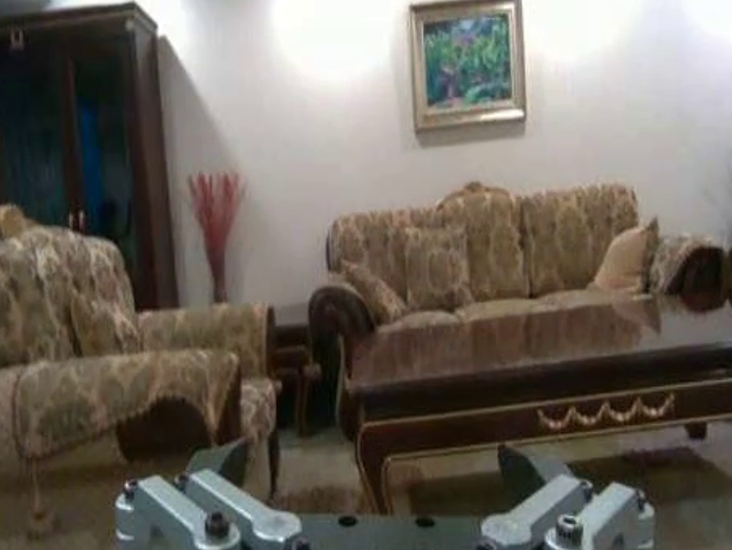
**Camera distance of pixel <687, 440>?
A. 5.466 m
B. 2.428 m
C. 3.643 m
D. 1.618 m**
B.

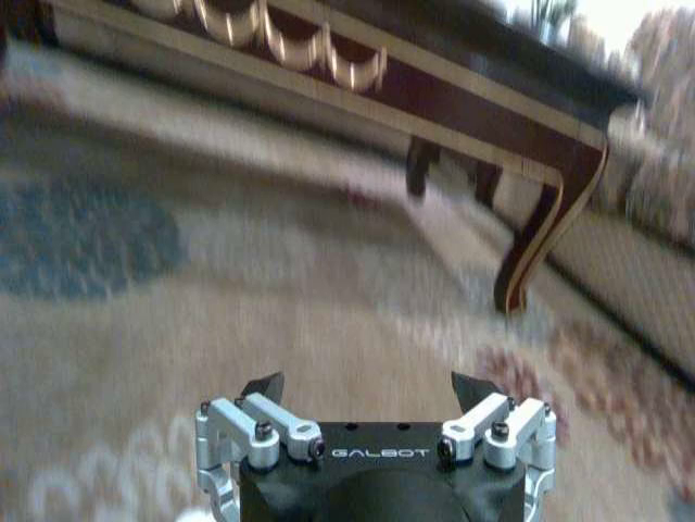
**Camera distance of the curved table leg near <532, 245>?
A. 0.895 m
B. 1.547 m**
A.

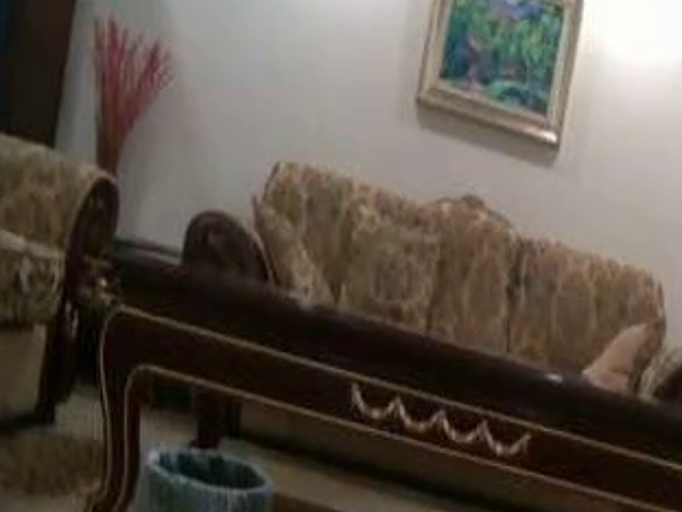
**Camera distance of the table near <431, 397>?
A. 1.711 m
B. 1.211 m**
A.

